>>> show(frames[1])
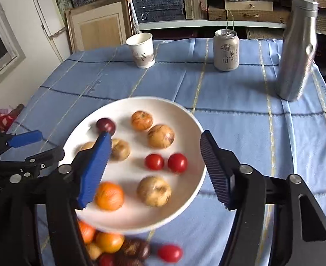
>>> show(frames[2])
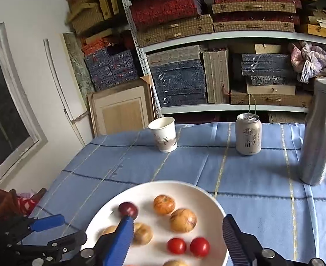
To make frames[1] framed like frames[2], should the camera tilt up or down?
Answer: Up.
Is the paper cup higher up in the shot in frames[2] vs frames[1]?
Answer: No.
